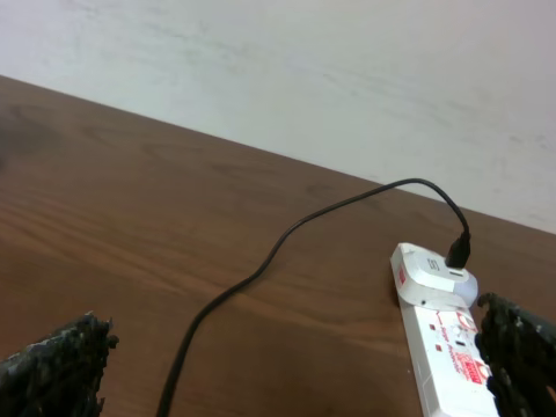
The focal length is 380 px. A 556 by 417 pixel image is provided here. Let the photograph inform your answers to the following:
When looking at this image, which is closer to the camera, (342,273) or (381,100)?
(342,273)

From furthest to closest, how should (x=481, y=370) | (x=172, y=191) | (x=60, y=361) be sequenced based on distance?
1. (x=172, y=191)
2. (x=481, y=370)
3. (x=60, y=361)

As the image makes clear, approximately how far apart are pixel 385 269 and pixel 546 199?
0.373 m

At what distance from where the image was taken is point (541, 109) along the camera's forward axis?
526mm

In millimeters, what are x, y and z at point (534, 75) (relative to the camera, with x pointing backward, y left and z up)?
(-507, -354, 183)

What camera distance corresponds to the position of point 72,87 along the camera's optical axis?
0.628m

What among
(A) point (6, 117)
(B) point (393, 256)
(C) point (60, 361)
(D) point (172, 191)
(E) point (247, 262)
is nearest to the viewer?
(C) point (60, 361)

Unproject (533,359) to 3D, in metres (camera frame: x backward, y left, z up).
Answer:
(-0.075, -0.052, -0.031)

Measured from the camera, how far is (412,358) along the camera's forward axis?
0.304 metres

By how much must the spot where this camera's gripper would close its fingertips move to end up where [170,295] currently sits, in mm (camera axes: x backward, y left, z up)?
(-211, 88, -37)

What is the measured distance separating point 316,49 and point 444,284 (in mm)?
374

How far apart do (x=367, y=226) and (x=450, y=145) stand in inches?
8.74

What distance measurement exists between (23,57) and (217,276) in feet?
1.819

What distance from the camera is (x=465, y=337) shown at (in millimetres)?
302

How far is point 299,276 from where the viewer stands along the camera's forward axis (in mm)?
360

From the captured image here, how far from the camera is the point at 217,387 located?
250mm

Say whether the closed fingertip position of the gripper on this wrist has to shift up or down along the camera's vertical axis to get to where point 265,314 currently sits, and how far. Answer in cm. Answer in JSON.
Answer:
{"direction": "down", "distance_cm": 5.3}

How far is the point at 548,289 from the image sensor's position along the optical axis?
436mm

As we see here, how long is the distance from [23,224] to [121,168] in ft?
0.442

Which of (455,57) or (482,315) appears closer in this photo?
(482,315)

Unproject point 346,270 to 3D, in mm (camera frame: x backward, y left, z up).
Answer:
(-383, -70, -63)

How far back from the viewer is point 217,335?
0.932 feet

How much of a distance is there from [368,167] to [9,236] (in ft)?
1.584

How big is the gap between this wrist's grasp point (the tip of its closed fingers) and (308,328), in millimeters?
225

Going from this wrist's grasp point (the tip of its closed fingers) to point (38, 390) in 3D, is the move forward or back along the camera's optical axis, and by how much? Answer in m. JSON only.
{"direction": "back", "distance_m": 0.025}

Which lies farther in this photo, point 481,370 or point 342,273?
point 342,273

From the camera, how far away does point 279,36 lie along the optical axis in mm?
538
